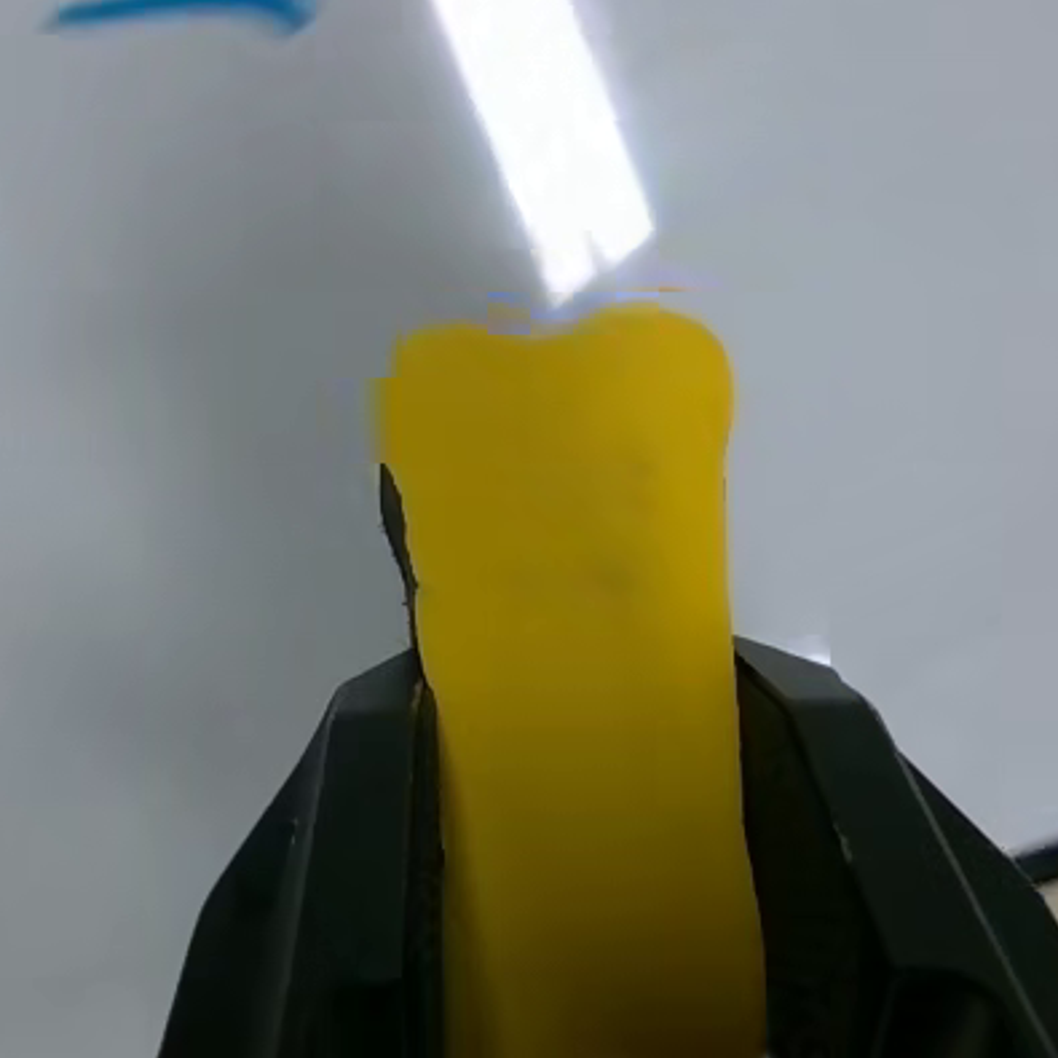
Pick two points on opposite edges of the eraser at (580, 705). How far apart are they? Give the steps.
Actual size ~ 2.3 cm
Edge pixels: (437, 716), (736, 694)
Apparent size = sqrt((736 - 437)**2 + (716 - 694)**2) = 300 px
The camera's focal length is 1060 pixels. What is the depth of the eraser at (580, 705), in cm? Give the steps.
Depth = focal length * actual size / apparent size = 1060 * 2.3 / 300 = 8.1 cm
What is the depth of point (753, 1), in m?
0.136
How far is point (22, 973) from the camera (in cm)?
15.0
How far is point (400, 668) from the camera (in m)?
0.086
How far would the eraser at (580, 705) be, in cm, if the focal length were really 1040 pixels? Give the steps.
Depth = focal length * actual size / apparent size = 1040 * 2.3 / 300 = 8.0 cm
